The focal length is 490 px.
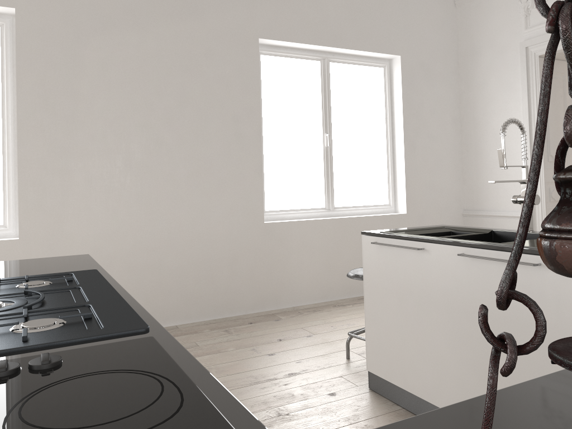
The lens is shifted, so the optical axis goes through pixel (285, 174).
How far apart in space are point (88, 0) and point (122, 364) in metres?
3.97

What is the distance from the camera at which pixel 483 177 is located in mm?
5651

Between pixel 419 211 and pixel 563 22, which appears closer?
pixel 563 22

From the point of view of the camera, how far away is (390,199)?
5618 millimetres

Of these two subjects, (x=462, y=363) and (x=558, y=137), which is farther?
(x=558, y=137)

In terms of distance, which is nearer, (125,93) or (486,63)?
(125,93)

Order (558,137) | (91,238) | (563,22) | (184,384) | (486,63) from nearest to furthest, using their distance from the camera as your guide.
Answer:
(563,22) → (184,384) → (91,238) → (558,137) → (486,63)

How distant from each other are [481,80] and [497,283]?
4.19 metres

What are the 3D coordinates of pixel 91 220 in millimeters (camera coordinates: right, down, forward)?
(-1572, 371, 3986)

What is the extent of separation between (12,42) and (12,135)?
0.74 meters

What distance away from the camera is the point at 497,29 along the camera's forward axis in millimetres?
5453

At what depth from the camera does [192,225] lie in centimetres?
437

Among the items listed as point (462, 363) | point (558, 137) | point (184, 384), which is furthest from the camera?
point (558, 137)

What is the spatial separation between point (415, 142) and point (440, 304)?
11.6 feet

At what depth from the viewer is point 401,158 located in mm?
5549

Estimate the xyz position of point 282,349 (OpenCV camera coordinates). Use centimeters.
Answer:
(-3, 124, 352)

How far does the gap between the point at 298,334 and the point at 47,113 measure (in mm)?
2618

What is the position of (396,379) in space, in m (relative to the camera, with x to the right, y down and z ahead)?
(0.58, 1.06, 2.57)

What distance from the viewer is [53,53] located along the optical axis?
3.91m

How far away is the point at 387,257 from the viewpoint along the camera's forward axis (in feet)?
8.60

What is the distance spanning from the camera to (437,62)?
5797mm

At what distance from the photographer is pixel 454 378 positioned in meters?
2.21

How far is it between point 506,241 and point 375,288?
727 mm
